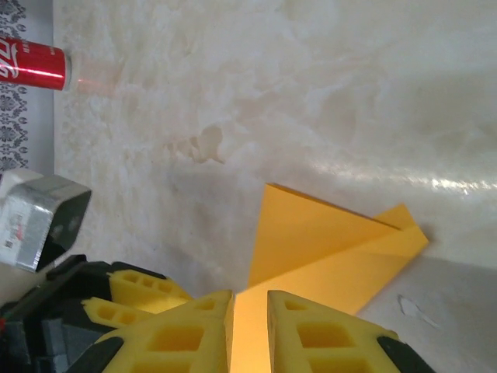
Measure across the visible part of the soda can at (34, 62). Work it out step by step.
Actual size ≈ 6.3 cm
Opposite edges: (31, 85), (37, 43)
Apparent size = √((37 − 31)² + (85 − 43)²) = 42 px
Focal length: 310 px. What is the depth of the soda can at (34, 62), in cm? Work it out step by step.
Distance = focal length × actual size ÷ apparent size = 310 × 6.3 ÷ 42 = 46.5 cm
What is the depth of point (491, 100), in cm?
10.2
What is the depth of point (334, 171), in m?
0.147
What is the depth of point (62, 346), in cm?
15.4
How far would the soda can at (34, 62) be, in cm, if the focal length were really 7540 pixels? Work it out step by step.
Distance = focal length × actual size ÷ apparent size = 7540 × 6.3 ÷ 42 = 1131.0 cm
